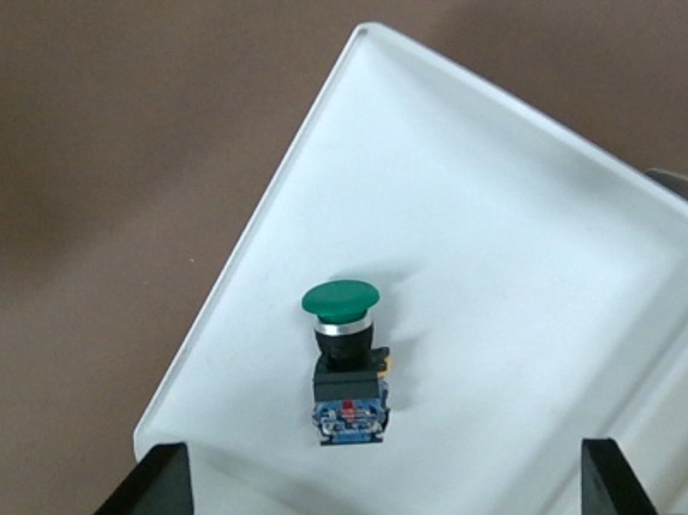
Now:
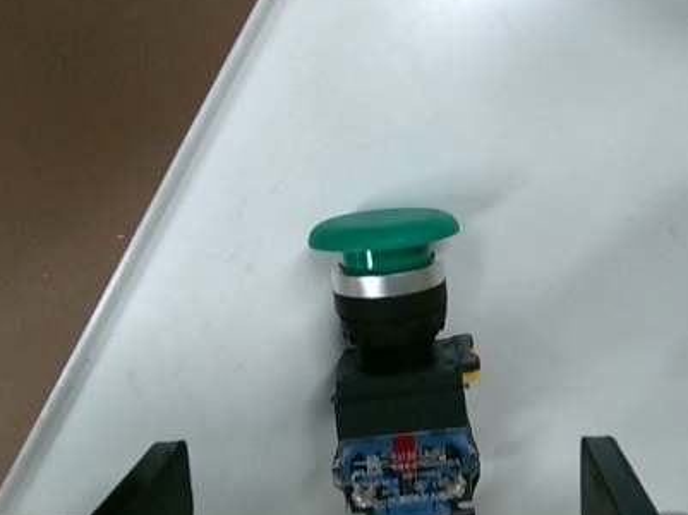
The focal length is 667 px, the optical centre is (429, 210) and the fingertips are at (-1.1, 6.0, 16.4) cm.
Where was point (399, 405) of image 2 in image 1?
[344, 387]
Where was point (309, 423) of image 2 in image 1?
[302, 388]
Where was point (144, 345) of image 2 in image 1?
[215, 345]
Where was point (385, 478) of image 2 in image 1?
[337, 420]
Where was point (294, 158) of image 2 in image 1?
[296, 250]
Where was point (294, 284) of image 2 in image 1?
[295, 316]
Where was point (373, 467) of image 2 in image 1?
[332, 415]
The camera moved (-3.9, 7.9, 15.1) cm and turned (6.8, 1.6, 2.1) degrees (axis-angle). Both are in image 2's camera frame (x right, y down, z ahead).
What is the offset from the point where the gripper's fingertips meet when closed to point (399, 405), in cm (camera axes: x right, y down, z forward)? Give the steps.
Match in image 1: (344, 387)
Lens distortion: small
With the camera's turn undone = (344, 387) rotated by (-6.8, -1.6, -2.1) degrees = (329, 479)
Shift in y = 479 - 405 = 74 px
Pixels from centre = 479 - 210 = 269 px
Depth = (focal length * move down - pixels from centre * move ahead) / shift = (667 * 7.9 - 269 * 15.1) / 74 = (5269.3 - 4061.9) / 74 = 1207.4 / 74 = 16.3 cm
Right of the camera = (x - centre x) * depth / focal length = (399 - 429) * 16.3 / 667 = -0.7 cm
Down from the camera = (y - centre y) * depth / focal length = (405 - 210) * 16.3 / 667 = 4.8 cm
From the fingertips = (right, down, depth) - fingertips = (-0.7, 4.8, 16.3) - (-1.1, 6.0, 16.4) = (0.4, -1.2, -0.1) cm
Would the fingertips close on that exact spot? maybe
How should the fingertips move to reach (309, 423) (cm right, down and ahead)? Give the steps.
Match in image 1: (302, 388)
Lens distortion: small
With the camera's turn undone = (302, 388) rotated by (-6.8, -1.6, -2.1) degrees = (285, 482)
Shift in y = 482 - 423 = 59 px
Pixels from centre = 482 - 210 = 272 px
Depth = (focal length * move down - pixels from centre * move ahead) / shift = (667 * 7.9 - 272 * 15.1) / 59 = (5269.3 - 4107.2) / 59 = 1162.1 / 59 = 19.7 cm
Right of the camera = (x - centre x) * depth / focal length = (309 - 429) * 19.7 / 667 = -3.5 cm
Down from the camera = (y - centre y) * depth / focal length = (423 - 210) * 19.7 / 667 = 6.3 cm
From the fingertips = (right, down, depth) - fingertips = (-3.5, 6.3, 19.7) - (-1.1, 6.0, 16.4) = (-2.4, 0.3, 3.3) cm
Would the fingertips close on that exact spot? no
